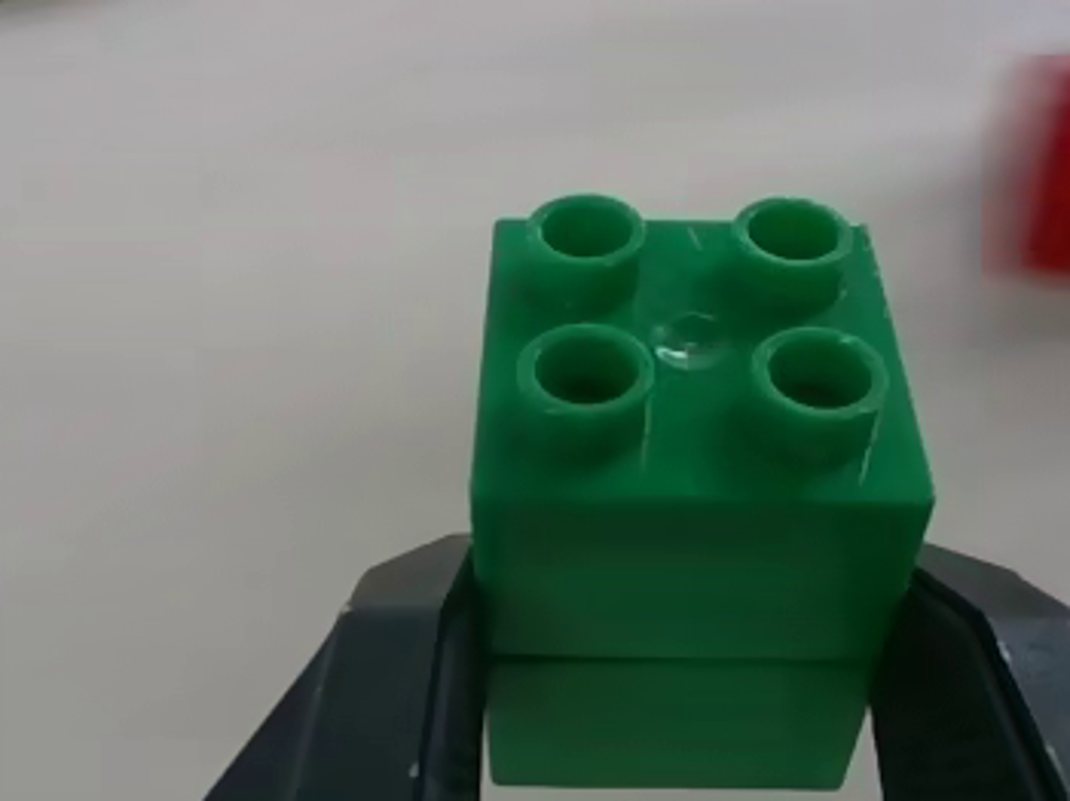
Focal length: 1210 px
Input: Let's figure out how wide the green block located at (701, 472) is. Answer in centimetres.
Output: 3.2 centimetres.
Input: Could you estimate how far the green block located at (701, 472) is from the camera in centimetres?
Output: 8.3 centimetres.
